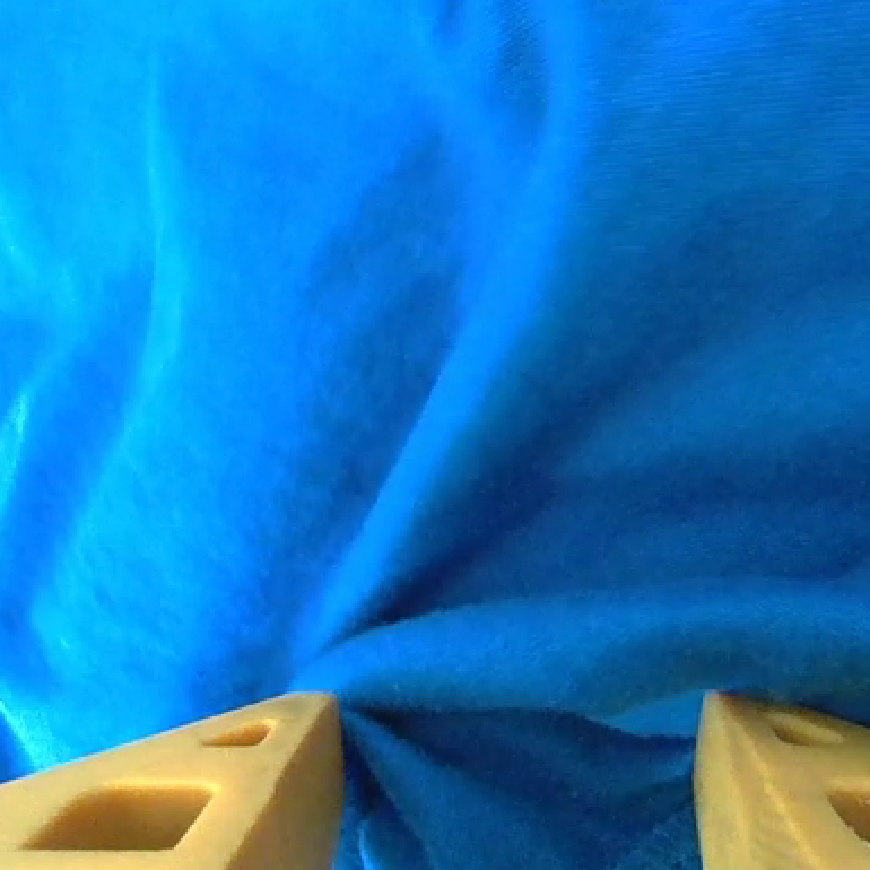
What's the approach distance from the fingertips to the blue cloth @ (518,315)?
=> 1.2 cm
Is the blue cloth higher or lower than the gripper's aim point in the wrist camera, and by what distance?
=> Up: 4.2 cm
